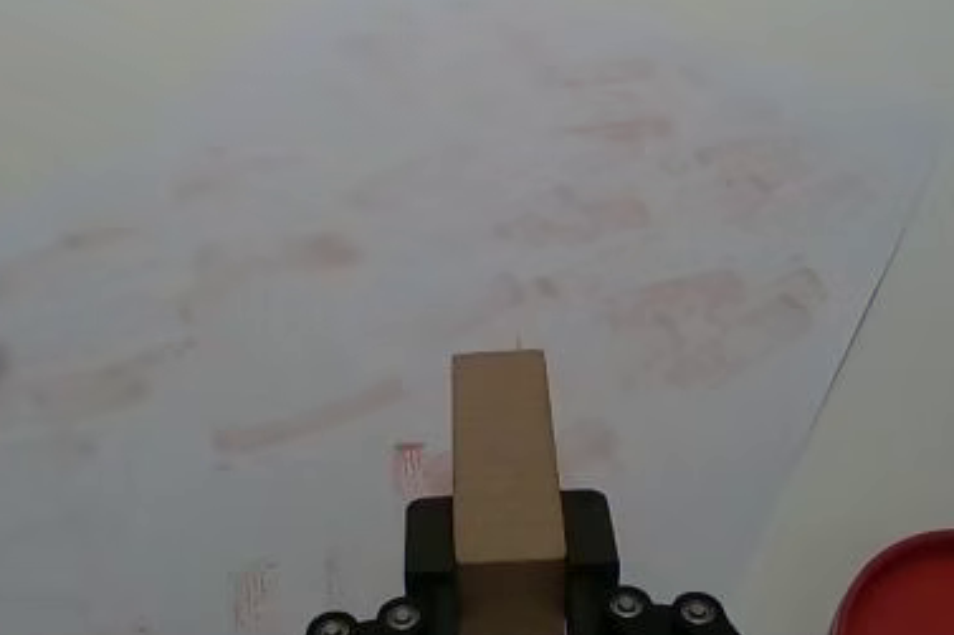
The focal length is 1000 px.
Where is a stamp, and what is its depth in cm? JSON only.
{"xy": [504, 466], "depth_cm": 17.5}
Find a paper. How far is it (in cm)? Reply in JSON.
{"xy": [309, 320], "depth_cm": 25.0}
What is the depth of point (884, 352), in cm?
25.0
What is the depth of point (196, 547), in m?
0.204
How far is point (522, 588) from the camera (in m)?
0.168
